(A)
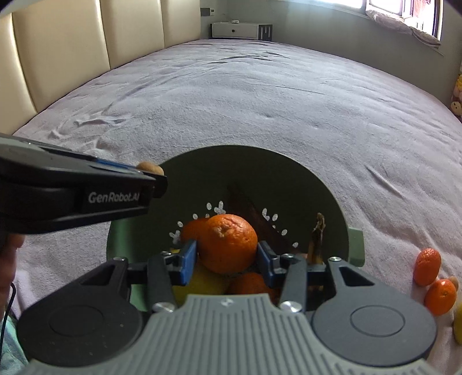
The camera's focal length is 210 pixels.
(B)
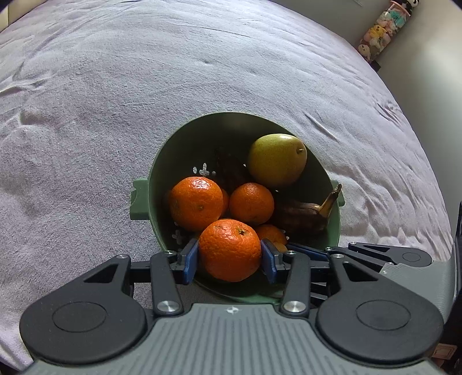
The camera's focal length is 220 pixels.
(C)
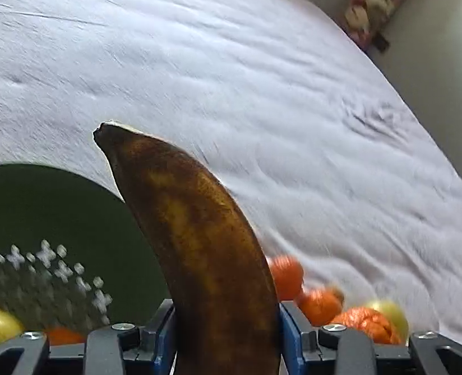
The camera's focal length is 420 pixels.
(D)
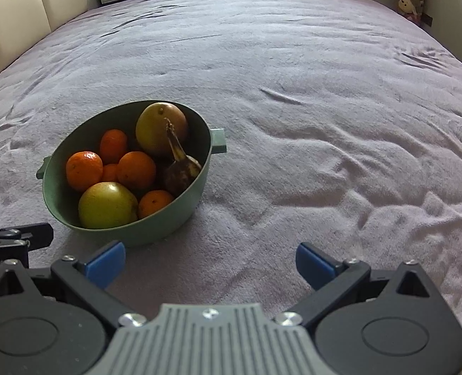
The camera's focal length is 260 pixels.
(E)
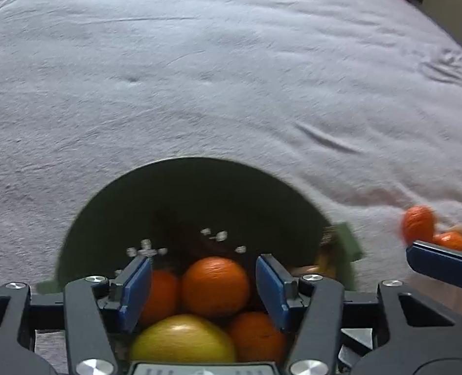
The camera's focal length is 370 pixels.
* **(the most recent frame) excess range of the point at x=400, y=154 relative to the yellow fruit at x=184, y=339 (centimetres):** 25.4
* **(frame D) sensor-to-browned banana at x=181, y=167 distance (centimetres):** 24.7
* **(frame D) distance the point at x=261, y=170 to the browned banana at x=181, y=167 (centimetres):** 12.0
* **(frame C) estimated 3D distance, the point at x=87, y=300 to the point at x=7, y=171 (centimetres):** 12.2
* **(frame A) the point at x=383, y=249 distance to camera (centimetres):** 21.2
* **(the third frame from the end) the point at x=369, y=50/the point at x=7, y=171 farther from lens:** point at x=369, y=50
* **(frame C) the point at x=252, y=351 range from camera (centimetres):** 12.1
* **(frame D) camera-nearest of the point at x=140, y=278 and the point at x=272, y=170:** point at x=140, y=278
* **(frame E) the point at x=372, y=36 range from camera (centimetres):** 77.6
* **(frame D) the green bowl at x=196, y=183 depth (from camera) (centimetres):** 23.5
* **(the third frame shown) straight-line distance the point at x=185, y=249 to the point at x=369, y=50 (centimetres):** 268.9
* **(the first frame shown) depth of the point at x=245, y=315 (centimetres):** 5.4
